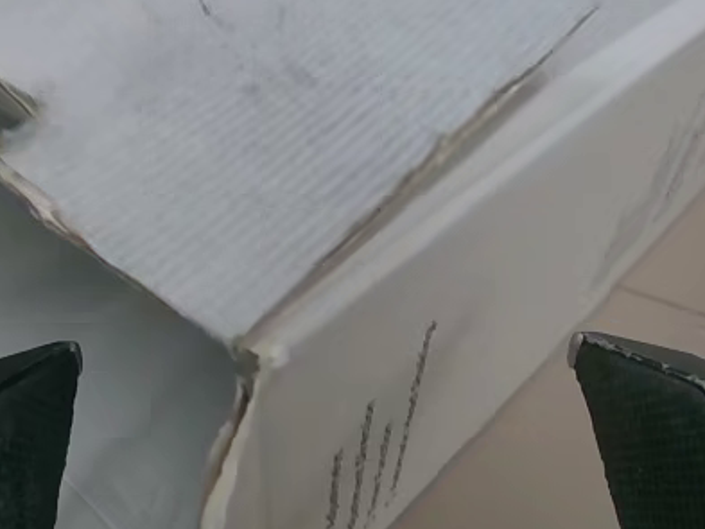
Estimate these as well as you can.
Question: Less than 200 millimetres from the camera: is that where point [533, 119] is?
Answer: yes

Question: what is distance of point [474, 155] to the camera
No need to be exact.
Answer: It's 11 centimetres away.

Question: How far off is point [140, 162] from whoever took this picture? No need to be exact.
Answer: Looks like 10 centimetres.

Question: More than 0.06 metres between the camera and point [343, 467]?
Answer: yes

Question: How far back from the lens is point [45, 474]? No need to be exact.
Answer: Roughly 8 centimetres.

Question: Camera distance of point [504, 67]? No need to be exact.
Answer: It's roughly 12 centimetres from the lens.

